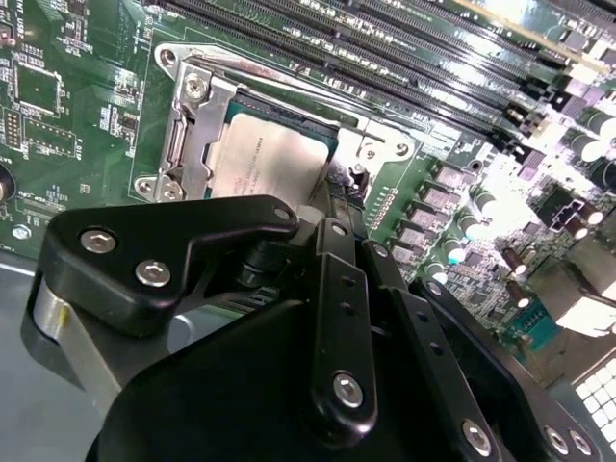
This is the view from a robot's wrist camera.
How far apart are the green board near 59,97 and the silvery cpu cover near 182,130 in real space, point to point? [millimetres] No need to be exact.
Roughly 50 millimeters

Please tell me the depth of the point at 190,430 as seen from the camera. [millimetres] No need to be exact.
Roughly 54 millimeters

How far back from the lens is the silvery cpu cover near 182,130? [millimetres] No need to be exact.
Roughly 145 millimeters

depth from camera for the point at 456,73
[millimetres] No need to be exact.
Roughly 135 millimeters

